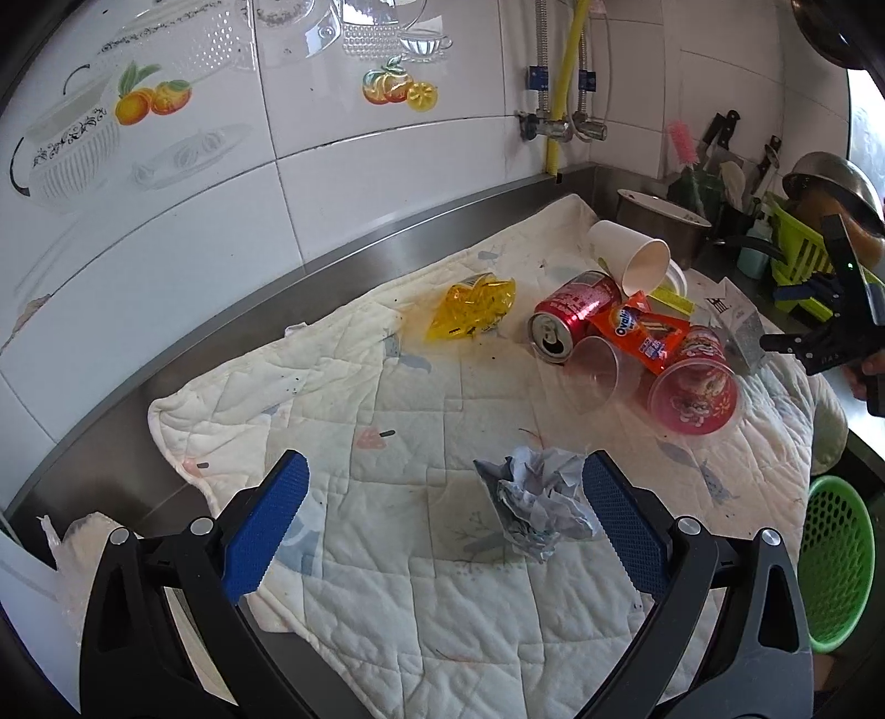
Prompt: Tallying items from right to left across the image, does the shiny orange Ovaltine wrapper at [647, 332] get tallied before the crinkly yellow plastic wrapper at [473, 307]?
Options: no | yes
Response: yes

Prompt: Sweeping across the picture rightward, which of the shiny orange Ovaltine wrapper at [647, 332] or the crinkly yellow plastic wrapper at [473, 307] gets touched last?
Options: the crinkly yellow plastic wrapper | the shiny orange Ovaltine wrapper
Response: the shiny orange Ovaltine wrapper

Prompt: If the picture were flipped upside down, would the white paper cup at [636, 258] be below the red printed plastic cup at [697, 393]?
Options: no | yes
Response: yes

